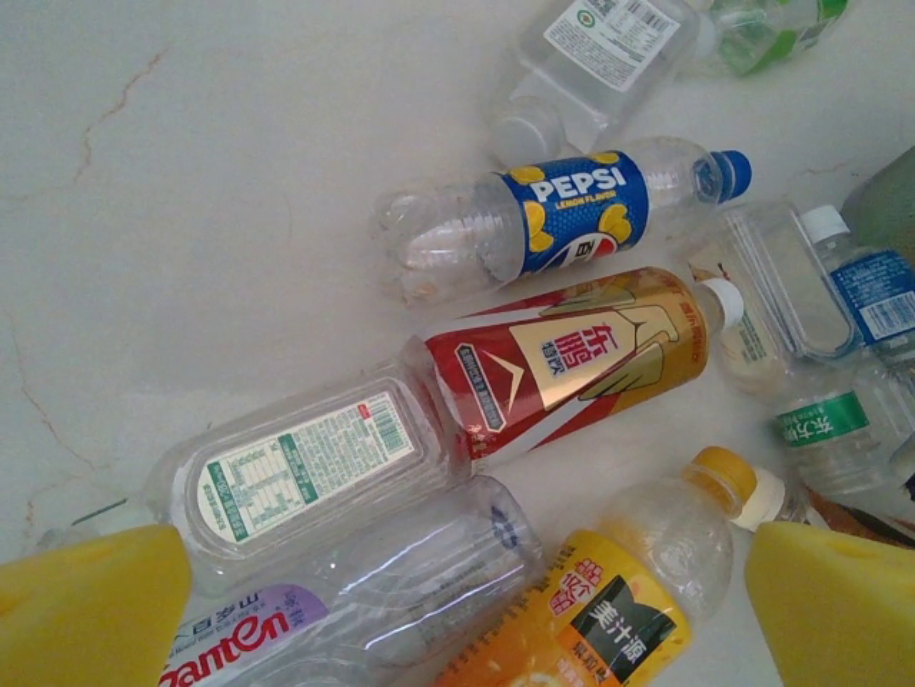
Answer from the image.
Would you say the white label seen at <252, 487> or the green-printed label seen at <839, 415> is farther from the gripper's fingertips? The green-printed label.
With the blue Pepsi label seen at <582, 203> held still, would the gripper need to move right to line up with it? Yes.
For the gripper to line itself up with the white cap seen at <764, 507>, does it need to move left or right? Right.
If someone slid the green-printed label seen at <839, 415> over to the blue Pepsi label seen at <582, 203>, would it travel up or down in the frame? Up.
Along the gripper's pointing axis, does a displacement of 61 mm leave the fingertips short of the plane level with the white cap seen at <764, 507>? Yes.
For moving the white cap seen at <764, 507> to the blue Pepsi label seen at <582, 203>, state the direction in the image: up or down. Up.
